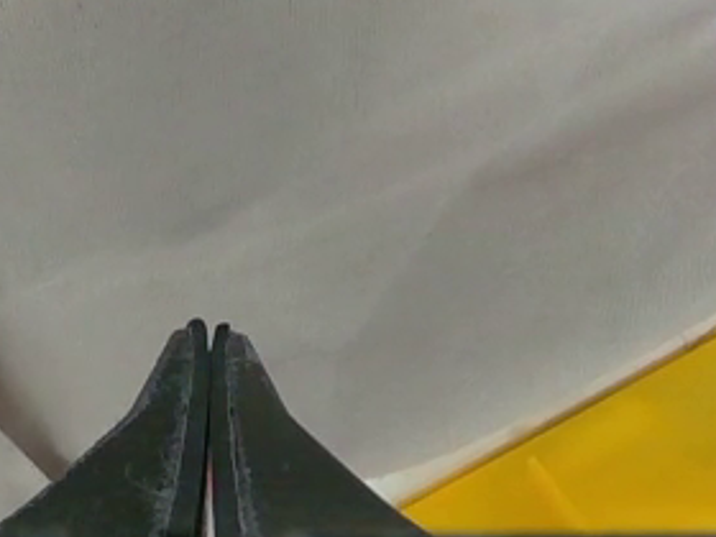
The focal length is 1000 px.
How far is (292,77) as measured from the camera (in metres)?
0.161

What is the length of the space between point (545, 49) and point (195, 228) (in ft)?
0.235

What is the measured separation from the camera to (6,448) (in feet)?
0.581

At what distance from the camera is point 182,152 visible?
0.523ft

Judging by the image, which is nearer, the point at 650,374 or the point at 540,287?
the point at 540,287

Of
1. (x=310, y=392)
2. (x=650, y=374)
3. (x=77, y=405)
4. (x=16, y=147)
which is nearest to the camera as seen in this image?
(x=16, y=147)

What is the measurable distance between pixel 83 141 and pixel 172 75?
0.017 m

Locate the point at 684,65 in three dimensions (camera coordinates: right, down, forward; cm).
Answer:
(6.5, -4.1, 20.9)

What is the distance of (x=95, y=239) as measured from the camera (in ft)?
0.534

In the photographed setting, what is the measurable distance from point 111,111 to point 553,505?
6.55 inches

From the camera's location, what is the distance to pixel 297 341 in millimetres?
203

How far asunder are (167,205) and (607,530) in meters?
0.151

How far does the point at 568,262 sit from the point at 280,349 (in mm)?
65

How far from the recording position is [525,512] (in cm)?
26.6

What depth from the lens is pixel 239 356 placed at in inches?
5.17

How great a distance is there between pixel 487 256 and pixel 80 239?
88 mm

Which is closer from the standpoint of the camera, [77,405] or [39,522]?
[39,522]

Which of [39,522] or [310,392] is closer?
[39,522]

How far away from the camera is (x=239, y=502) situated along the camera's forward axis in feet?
0.281

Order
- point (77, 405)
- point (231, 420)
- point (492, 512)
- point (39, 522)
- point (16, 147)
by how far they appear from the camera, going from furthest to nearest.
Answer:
point (492, 512) → point (77, 405) → point (16, 147) → point (231, 420) → point (39, 522)

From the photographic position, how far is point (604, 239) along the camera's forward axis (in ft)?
0.721

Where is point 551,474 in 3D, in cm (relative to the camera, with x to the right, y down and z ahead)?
(4.9, 5.3, 27.1)

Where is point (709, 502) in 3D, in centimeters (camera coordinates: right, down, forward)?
(8.4, 5.6, 25.7)
